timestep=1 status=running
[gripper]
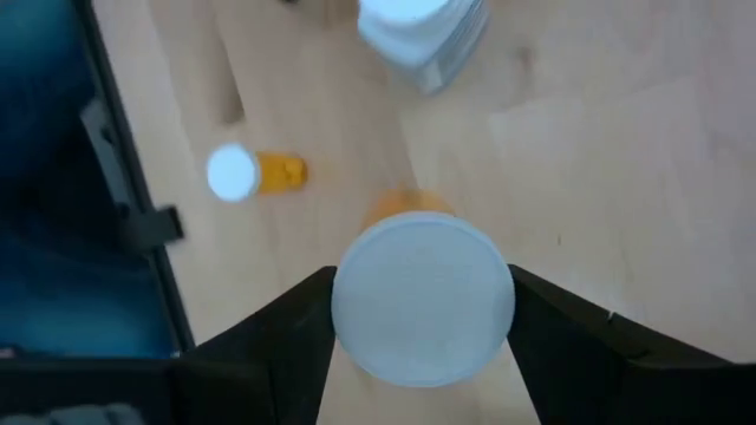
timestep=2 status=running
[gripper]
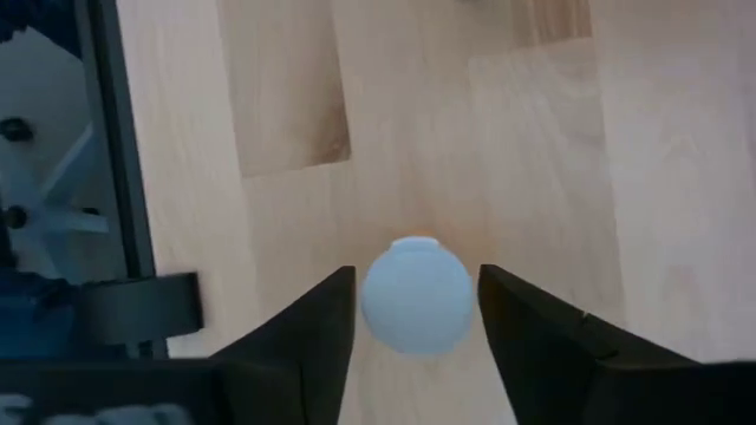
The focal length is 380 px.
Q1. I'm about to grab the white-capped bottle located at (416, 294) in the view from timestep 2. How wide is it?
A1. The white-capped bottle located at (416, 294) in the view from timestep 2: about 1.0in.

